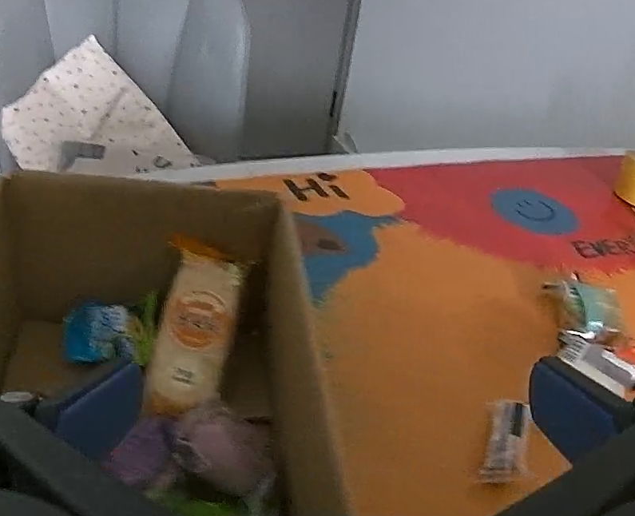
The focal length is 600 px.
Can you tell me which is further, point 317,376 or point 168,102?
point 168,102

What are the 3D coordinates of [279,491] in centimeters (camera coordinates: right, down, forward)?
(-1.7, 10.5, 25.4)

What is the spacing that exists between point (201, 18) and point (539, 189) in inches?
26.82

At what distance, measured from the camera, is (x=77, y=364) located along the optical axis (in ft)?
1.012

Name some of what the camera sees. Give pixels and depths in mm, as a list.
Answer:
- colourful table mat [424, 326]: 400 mm
- open cardboard box [300, 326]: 240 mm
- orange-and-cream packet [196, 326]: 289 mm
- grey chair [121, 38]: 982 mm
- blue packet [97, 330]: 300 mm

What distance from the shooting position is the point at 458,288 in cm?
44.2

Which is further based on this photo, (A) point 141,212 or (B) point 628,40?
(B) point 628,40

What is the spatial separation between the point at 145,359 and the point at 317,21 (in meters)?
1.909

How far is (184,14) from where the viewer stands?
39.07 inches

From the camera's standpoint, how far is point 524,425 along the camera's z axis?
30.6 cm

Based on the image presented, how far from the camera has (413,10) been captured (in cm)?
170.5

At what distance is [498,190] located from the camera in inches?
23.65

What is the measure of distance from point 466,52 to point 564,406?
1.547 m

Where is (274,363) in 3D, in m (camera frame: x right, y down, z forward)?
(-0.022, 0.053, 0.296)

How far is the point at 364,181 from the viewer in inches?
22.44

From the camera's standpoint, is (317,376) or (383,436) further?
(383,436)

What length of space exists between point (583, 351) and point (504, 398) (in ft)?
0.200

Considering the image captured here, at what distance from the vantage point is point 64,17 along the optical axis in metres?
0.912
